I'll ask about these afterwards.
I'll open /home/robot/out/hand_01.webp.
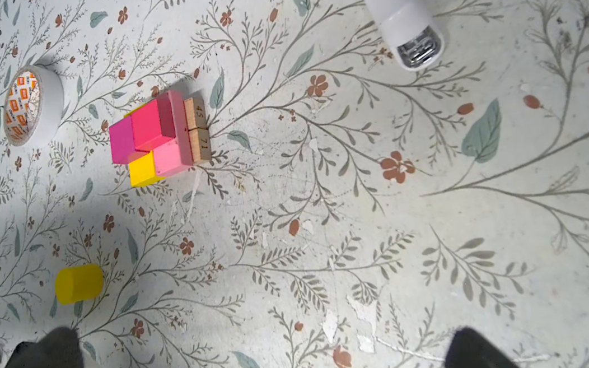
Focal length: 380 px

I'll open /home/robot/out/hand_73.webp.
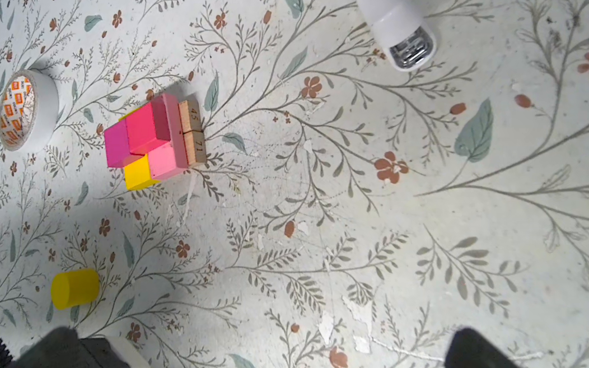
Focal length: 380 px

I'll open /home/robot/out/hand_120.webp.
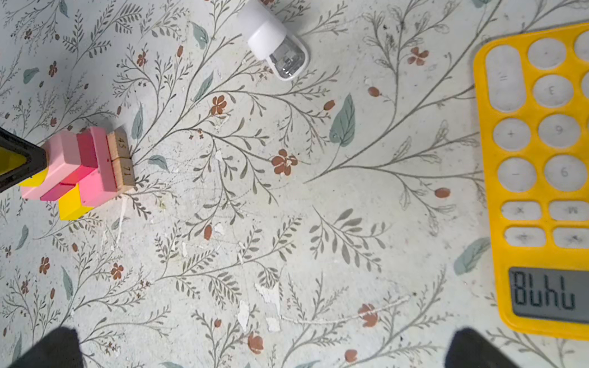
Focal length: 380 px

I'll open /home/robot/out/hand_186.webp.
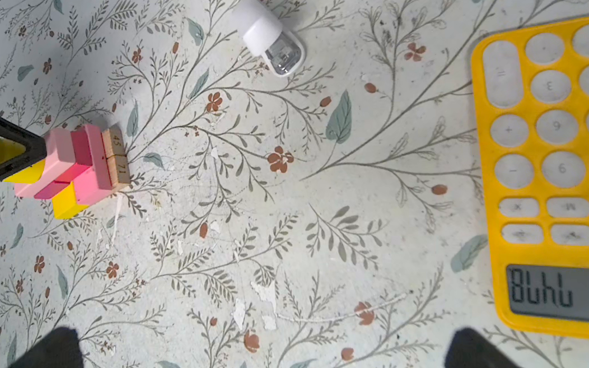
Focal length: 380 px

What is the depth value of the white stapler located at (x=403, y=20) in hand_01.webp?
190 millimetres

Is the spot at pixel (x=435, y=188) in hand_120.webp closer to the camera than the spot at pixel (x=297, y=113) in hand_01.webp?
yes

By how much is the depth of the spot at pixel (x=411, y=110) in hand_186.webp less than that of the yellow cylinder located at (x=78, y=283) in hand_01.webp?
111 millimetres

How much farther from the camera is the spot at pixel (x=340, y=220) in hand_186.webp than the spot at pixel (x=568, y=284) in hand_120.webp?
58 millimetres

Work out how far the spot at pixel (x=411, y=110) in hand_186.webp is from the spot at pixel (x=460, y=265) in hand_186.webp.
86 millimetres

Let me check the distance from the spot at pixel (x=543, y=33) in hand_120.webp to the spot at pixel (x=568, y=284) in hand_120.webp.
118 millimetres

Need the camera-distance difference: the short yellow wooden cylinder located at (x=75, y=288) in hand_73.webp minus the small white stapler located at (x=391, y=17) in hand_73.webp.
153 millimetres

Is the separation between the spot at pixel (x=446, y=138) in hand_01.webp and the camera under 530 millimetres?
yes

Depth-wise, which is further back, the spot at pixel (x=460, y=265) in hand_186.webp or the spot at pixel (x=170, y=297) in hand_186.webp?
the spot at pixel (x=170, y=297) in hand_186.webp

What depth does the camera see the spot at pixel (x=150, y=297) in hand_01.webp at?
333 millimetres

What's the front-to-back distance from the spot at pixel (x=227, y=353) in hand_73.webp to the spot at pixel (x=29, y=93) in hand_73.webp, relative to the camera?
147 millimetres

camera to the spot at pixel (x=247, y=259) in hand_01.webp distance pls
287 millimetres

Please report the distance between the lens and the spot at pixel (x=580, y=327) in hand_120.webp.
187 millimetres

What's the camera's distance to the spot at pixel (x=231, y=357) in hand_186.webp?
273 millimetres

